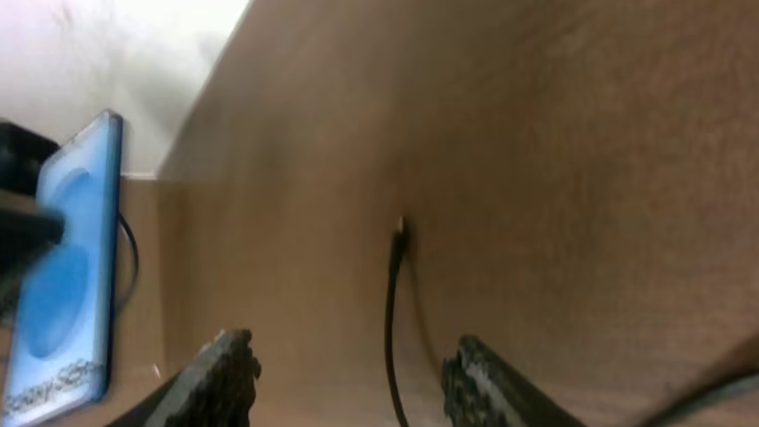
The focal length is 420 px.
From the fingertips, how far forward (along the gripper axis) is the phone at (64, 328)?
0.077 m
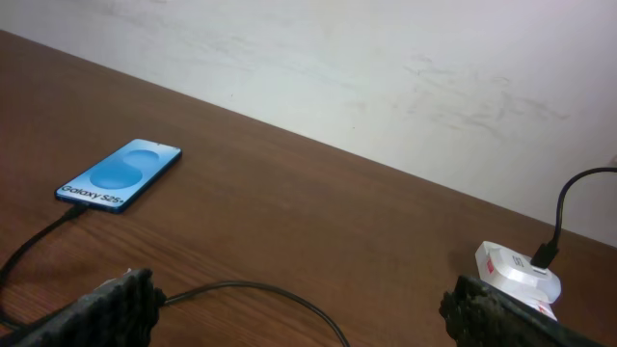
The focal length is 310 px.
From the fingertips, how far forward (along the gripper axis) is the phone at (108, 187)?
0.247 m
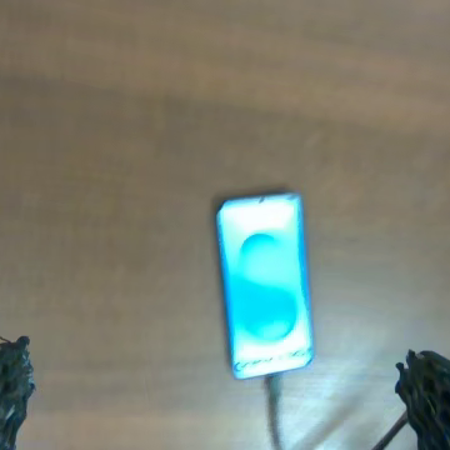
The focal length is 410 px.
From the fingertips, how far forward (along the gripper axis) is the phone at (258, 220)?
0.250 m
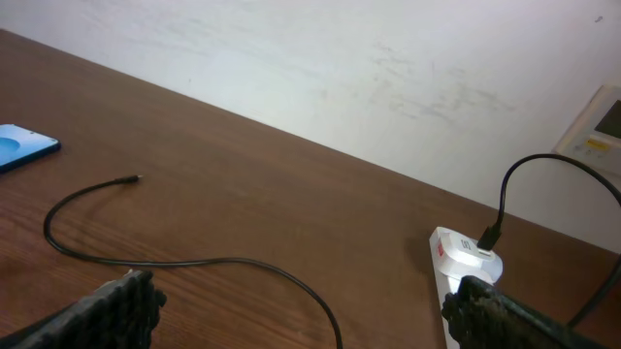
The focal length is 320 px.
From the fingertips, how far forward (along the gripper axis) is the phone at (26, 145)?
0.271 m
